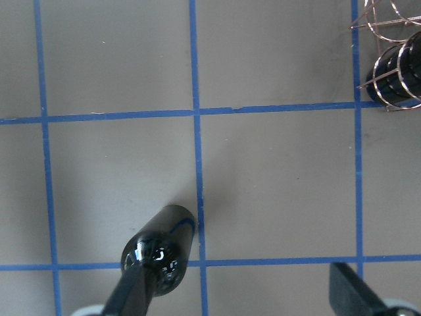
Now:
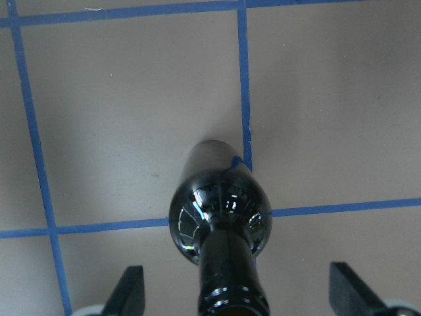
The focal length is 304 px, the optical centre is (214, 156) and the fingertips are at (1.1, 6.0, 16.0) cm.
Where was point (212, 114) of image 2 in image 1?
[175, 186]
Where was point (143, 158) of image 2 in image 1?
[124, 215]
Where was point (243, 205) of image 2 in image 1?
[166, 254]
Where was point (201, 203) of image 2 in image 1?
[140, 251]
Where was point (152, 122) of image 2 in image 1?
[132, 190]
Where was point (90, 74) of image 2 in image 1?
[92, 155]
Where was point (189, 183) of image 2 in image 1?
[137, 237]
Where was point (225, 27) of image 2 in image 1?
[185, 127]
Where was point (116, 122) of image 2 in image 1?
[107, 189]
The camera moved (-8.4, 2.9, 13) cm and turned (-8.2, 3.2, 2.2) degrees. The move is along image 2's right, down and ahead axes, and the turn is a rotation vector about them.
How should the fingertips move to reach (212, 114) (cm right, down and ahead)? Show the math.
Same point in image 1: (175, 186)
Lens distortion: small
Corrected for the turn = (175, 186) rotated by (8.2, -3.2, -2.2) degrees = (158, 144)
Parallax in x = 158 - 212 = -54 px
Pixels from centre = 158 - 214 = -56 px
Depth = (focal length * move right - pixels from centre * move ahead) / parallax = (304 * (-8.4) - (-56) * 13) / (-54) = (-2553.6 - (-728)) / (-54) = -1825.6 / (-54) = 33.8 cm
Right of the camera = (x - centre x) * depth / focal length = (212 - 214) * 33.8 / 304 = -0.2 cm
Down from the camera = (y - centre y) * depth / focal length = (114 - 156) * 33.8 / 304 = -4.7 cm
From the fingertips = (right, down, depth) - fingertips = (-0.2, -4.7, 33.8) - (1.1, 6.0, 16.0) = (-1.3, -10.7, 17.8) cm
Between the fingers? no
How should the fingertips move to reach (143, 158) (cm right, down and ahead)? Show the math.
Same point in image 1: (124, 215)
Lens distortion: small
Corrected for the turn = (124, 215) rotated by (8.2, -3.2, -2.2) degrees = (109, 175)
Parallax in x = 109 - 143 = -34 px
Pixels from centre = 109 - 214 = -105 px
Depth = (focal length * move right - pixels from centre * move ahead) / parallax = (304 * (-8.4) - (-105) * 13) / (-34) = (-2553.6 - (-1365)) / (-34) = -1188.6 / (-34) = 35.0 cm
Right of the camera = (x - centre x) * depth / focal length = (143 - 214) * 35.0 / 304 = -8.2 cm
Down from the camera = (y - centre y) * depth / focal length = (158 - 156) * 35.0 / 304 = 0.2 cm
From the fingertips = (right, down, depth) - fingertips = (-8.2, 0.2, 35.0) - (1.1, 6.0, 16.0) = (-9.3, -5.8, 19.0) cm
Between the fingers? no
